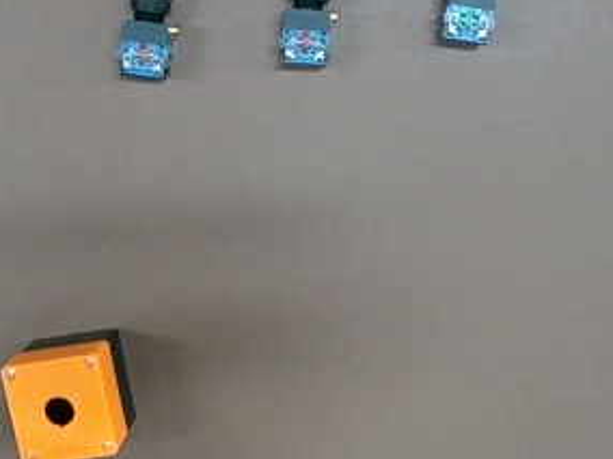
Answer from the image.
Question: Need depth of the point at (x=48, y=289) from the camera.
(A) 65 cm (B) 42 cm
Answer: (A)

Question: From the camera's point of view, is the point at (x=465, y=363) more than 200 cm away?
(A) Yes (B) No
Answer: (B)

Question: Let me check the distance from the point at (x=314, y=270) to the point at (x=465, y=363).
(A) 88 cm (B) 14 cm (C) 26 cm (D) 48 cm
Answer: (B)

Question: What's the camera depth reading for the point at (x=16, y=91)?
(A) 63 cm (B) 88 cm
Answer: (A)

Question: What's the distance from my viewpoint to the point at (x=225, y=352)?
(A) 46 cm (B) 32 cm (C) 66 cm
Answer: (C)

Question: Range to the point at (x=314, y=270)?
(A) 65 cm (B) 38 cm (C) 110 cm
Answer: (A)

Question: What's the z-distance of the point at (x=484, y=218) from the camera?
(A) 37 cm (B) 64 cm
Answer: (B)

